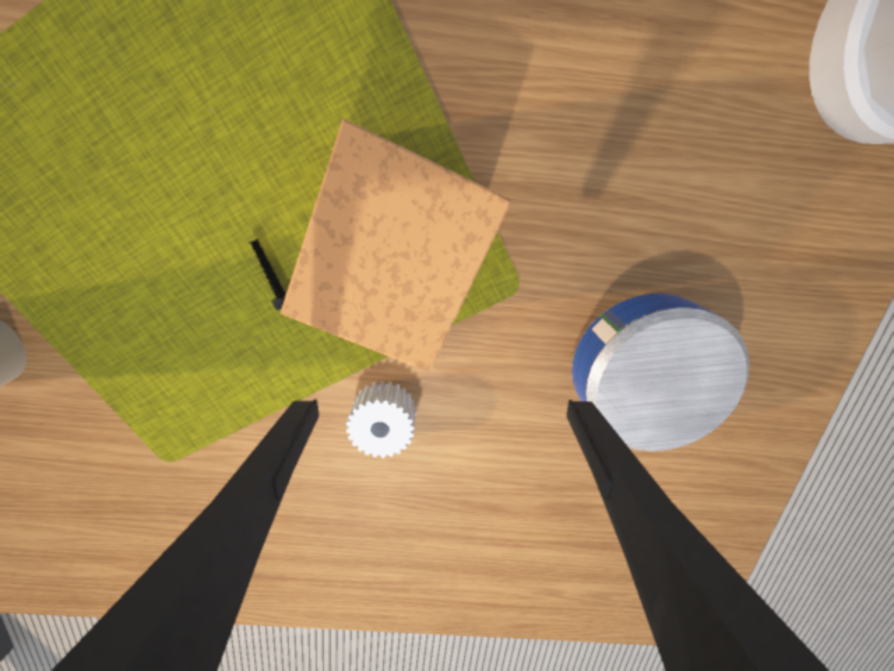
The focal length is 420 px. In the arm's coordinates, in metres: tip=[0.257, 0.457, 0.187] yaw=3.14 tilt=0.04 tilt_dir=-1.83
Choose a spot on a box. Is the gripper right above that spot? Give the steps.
Box: pixel (391, 248)
Spot straight below the gripper: (441, 322)
Error right in the image: about -0.018 m
Error up in the image: about 0.055 m
Image right, in the arm's axes = (cos(yaw), sin(yaw)) = (cos(3.14), sin(3.14)) = (-1.000, 0.002)
Image up, in the arm's axes = (-sin(yaw), cos(yaw)) = (-0.002, -1.000)
Move = error right * image right + error up * image up = -0.018 * (-1.000, 0.002) + 0.055 * (-0.002, -1.000) = (0.018, -0.055) m
New position = tip + move = (0.257, 0.457) + (0.018, -0.055) = (0.275, 0.402) m
Distance to move = sqrt(0.018^2 + (-0.055)^2) = 0.058 m
Lined up (within 0.02 m)? 0.058 >= 0.02, so no
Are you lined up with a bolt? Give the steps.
Bolt: pixel (270, 274)
Spot straight below the gripper: (441, 322)
Error right in the image: about -0.089 m
Error up in the image: about 0.029 m
Image right, in the arm's axes = (cos(yaw), sin(yaw)) = (cos(3.14), sin(3.14)) = (-1.000, 0.002)
Image up, in the arm's axes = (-sin(yaw), cos(yaw)) = (-0.002, -1.000)
Move = error right * image right + error up * image up = -0.089 * (-1.000, 0.002) + 0.029 * (-0.002, -1.000) = (0.089, -0.029) m
New position = tip + move = (0.257, 0.457) + (0.089, -0.029) = (0.346, 0.428) m
Distance to move = sqrt(0.089^2 + (-0.029)^2) = 0.094 m
Lined up (within 0.02 m)? 0.094 >= 0.02, so no
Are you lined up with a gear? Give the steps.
Gear: pixel (387, 410)
Spot straight below the gripper: (441, 322)
Error right in the image: about -0.030 m
Error up in the image: about -0.045 m
Image right, in the arm's axes = (cos(yaw), sin(yaw)) = (cos(3.14), sin(3.14)) = (-1.000, 0.002)
Image up, in the arm's axes = (-sin(yaw), cos(yaw)) = (-0.002, -1.000)
Move = error right * image right + error up * image up = -0.030 * (-1.000, 0.002) + (-0.045) * (-0.002, -1.000) = (0.030, 0.045) m
New position = tip + move = (0.257, 0.457) + (0.030, 0.045) = (0.287, 0.502) m
Distance to move = sqrt(0.030^2 + 0.045^2) = 0.054 m
Lined up (within 0.02 m)? 0.054 >= 0.02, so no
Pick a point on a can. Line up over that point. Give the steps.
Can: pixel (661, 369)
Spot straight below the gripper: (441, 322)
Error right in the image: about 0.112 m
Error up in the image: about -0.014 m
Image right, in the arm's axes = (cos(yaw), sin(yaw)) = (cos(3.14), sin(3.14)) = (-1.000, 0.002)
Image up, in the arm's axes = (-sin(yaw), cos(yaw)) = (-0.002, -1.000)
Move = error right * image right + error up * image up = 0.112 * (-1.000, 0.002) + (-0.014) * (-0.002, -1.000) = (-0.112, 0.014) m
New position = tip + move = (0.257, 0.457) + (-0.112, 0.014) = (0.145, 0.471) m
Distance to move = sqrt((-0.112)^2 + 0.014^2) = 0.113 m
Lined up before moving (within 0.02 m)? 0.113 >= 0.02, so no
